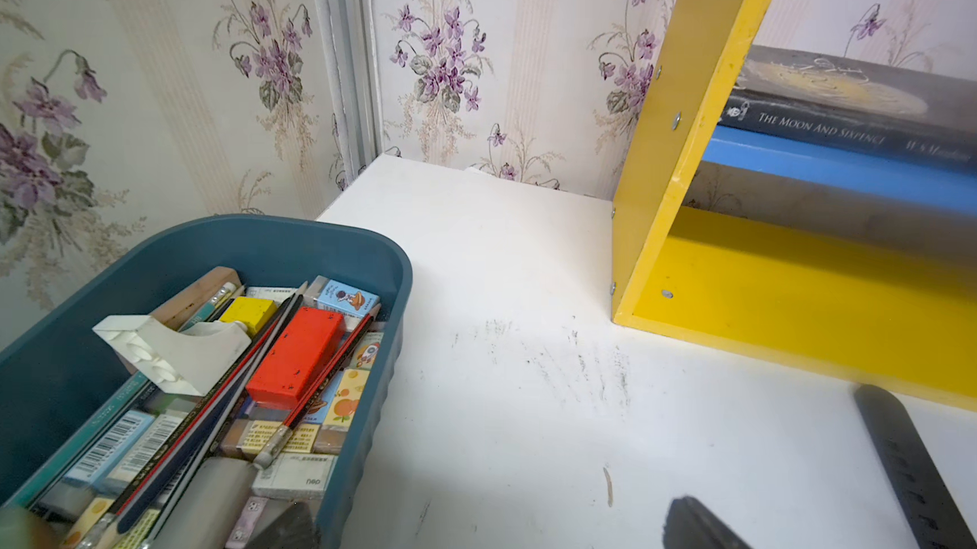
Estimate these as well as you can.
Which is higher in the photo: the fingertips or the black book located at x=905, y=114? the black book located at x=905, y=114
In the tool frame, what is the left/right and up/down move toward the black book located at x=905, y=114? 9.3 in to the right and 3.1 in up
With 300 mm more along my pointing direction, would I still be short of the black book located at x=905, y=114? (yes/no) no
